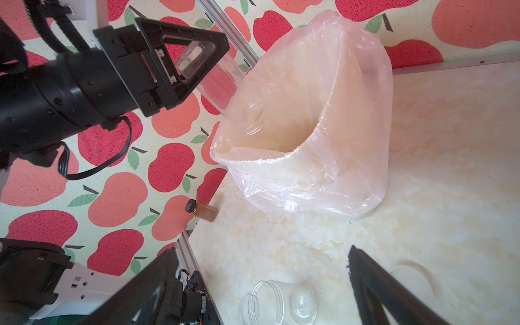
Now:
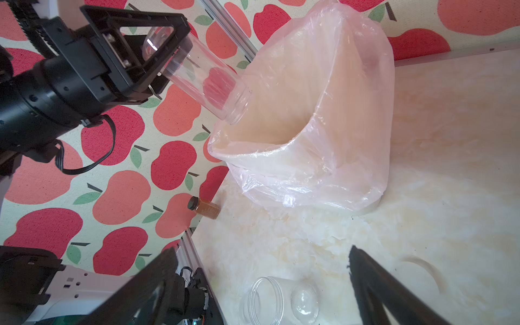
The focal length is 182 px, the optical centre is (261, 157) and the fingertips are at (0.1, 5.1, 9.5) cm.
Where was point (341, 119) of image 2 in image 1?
[343, 129]
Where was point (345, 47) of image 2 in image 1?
[347, 60]
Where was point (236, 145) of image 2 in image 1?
[239, 151]
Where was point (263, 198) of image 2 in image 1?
[264, 203]
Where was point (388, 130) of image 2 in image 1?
[387, 139]
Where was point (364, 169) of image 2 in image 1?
[364, 176]
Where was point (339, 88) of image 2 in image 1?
[341, 99]
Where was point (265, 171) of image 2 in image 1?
[267, 177]
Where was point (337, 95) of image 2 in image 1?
[339, 106]
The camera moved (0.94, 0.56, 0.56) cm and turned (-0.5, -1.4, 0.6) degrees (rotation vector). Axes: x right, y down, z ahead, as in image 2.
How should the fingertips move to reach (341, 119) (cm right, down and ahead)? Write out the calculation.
Match in image 1: (343, 129)
Lens distortion: small
With the camera's turn undone = (343, 129) rotated by (0.5, 1.4, -0.6) degrees = (348, 126)
Shift in x = 348 - 341 = 7 px, too small to triangulate
Depth by eye ≈ 17.8 cm
Right of the camera ≈ 7.9 cm
Down from the camera ≈ -3.4 cm
From the fingertips = (right, down, depth) - fingertips = (7.9, -3.4, 17.8) - (0.1, 5.1, 9.5) = (7.8, -8.5, 8.3) cm
Between the fingers? no
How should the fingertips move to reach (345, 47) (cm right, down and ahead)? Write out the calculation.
Match in image 1: (347, 60)
Lens distortion: small
With the camera's turn undone = (347, 60) rotated by (0.5, 1.4, -0.6) degrees = (352, 56)
Shift in y = 56 - 47 = 9 px, too small to triangulate
Depth by eye ≈ 19.4 cm
Right of the camera ≈ 9.0 cm
Down from the camera ≈ -10.8 cm
From the fingertips = (right, down, depth) - fingertips = (9.0, -10.8, 19.4) - (0.1, 5.1, 9.5) = (8.9, -15.9, 9.9) cm
Between the fingers? no
